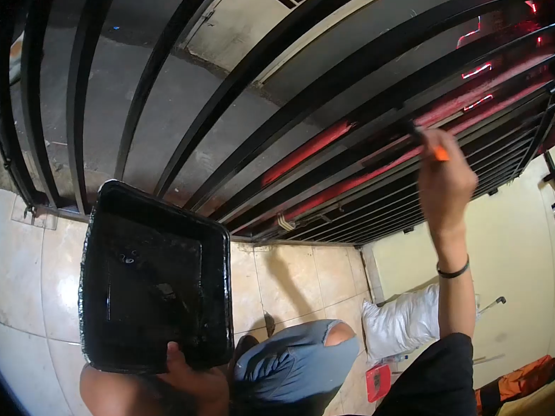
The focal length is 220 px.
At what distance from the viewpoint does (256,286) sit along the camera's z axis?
812 mm

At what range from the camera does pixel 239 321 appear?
2.287 feet

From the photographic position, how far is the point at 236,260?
2.648 feet

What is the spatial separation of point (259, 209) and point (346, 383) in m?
1.189

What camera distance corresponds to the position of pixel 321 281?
1104 mm

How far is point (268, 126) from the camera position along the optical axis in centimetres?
31.6

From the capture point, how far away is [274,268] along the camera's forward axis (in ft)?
3.026

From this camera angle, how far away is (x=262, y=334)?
72.6 cm

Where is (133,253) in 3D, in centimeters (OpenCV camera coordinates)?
(-20.3, 6.3, 25.2)

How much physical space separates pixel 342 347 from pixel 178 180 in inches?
33.41

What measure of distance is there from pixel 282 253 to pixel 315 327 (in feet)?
2.032

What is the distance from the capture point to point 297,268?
3.342ft

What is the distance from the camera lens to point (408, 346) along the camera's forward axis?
0.946m

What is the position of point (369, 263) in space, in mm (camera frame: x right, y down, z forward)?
(682, 416, 1474)

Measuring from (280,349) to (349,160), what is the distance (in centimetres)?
41.8

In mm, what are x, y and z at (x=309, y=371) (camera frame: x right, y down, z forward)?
(54, 303, 315)

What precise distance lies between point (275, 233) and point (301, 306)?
42.4 centimetres
